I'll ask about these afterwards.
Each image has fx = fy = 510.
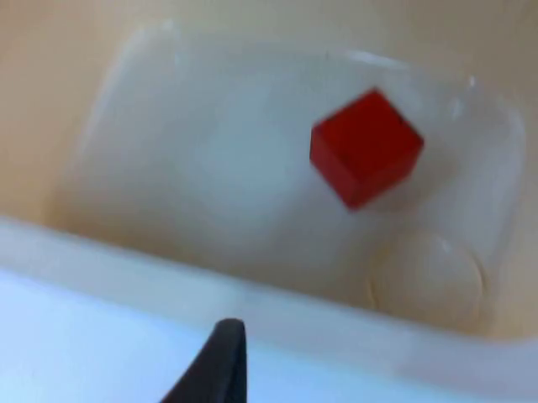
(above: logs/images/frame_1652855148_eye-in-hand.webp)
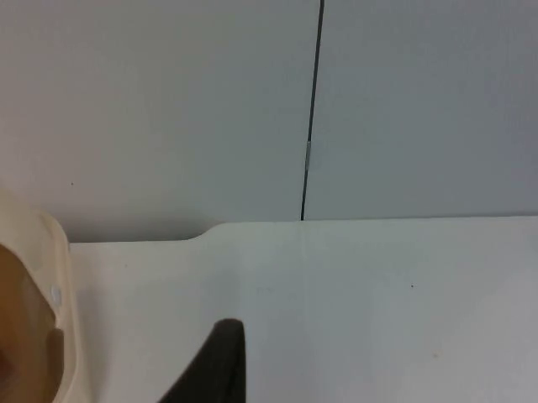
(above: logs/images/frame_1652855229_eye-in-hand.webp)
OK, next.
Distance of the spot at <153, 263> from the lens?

Its depth is about 25.9 inches.

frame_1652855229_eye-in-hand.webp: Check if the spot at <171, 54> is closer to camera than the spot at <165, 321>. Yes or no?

yes

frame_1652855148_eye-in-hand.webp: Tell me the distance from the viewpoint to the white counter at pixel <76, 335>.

It's about 12.8 inches away.

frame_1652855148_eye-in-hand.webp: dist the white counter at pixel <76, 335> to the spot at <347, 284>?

About 6.9 inches.

